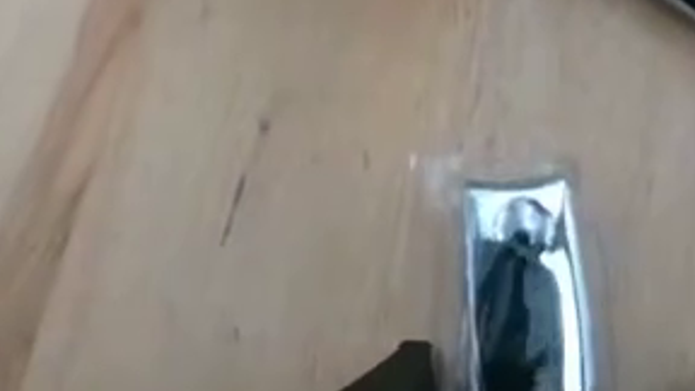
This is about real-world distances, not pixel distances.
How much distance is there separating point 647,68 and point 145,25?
0.219ft

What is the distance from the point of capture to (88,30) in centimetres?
10.9

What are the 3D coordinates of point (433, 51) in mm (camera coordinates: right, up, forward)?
(12, 19, 105)

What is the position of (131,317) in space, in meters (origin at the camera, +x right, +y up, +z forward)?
(-0.025, -0.015, 0.100)

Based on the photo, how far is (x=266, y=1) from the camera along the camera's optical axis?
109mm

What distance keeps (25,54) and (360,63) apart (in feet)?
0.139

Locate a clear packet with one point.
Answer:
(527, 375)

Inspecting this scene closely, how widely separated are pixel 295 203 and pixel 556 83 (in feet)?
0.125

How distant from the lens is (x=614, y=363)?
8.6 centimetres

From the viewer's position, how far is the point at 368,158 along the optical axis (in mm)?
96

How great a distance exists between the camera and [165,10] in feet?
0.359

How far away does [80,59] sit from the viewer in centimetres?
10.8

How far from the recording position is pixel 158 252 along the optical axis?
0.333 feet

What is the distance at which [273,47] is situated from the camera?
0.107 metres
